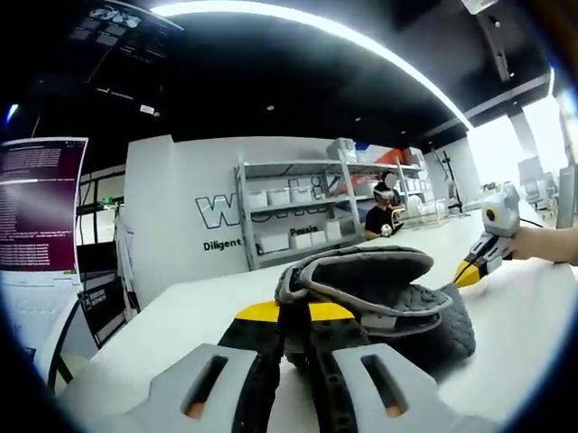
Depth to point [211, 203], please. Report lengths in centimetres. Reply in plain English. Point [211, 203] lies at roughly 258.1 cm from the camera.
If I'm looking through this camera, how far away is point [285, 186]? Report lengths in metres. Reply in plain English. In this image, the depth of point [285, 186] is roughly 3.069 m.
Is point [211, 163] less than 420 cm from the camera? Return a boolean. true
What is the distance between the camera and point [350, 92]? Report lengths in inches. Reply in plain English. In this image, the depth of point [350, 92] is roughly 94.0 in.
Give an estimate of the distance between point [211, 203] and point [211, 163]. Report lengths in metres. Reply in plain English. The real-world distance between point [211, 203] and point [211, 163] is approximately 0.623 m.
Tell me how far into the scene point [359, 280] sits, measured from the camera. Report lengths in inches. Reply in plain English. The z-distance from the camera to point [359, 280] is 5.1 in.
